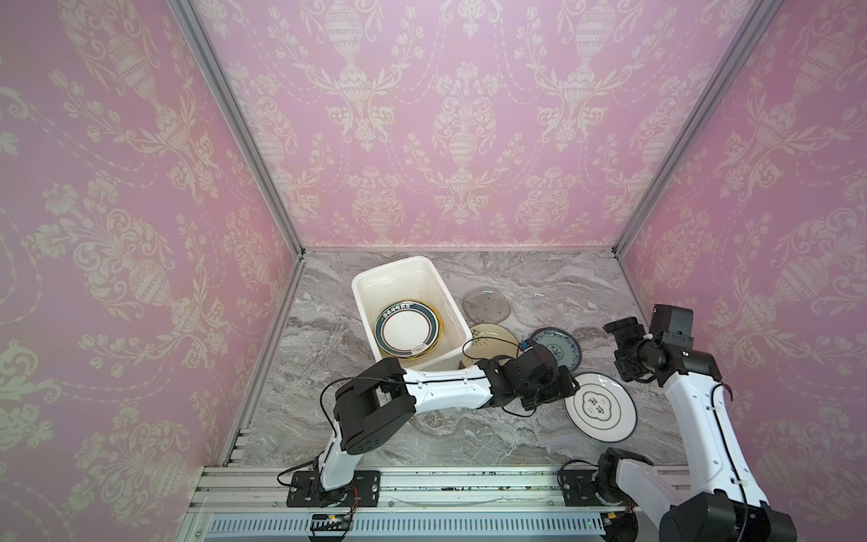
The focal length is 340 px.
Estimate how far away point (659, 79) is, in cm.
82.3
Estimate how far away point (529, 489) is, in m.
0.769
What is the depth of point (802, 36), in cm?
64.5
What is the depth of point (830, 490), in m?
0.599
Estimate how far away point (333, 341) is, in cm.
100.0
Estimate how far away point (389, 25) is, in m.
0.749
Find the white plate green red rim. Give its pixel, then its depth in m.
(406, 329), 0.983 m
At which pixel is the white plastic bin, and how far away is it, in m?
(412, 318), 0.998 m
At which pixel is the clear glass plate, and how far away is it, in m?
(483, 304), 1.082 m
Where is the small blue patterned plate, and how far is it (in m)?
(568, 350), 0.974 m
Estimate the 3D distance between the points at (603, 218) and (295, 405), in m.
1.134
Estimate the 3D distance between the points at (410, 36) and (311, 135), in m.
0.375
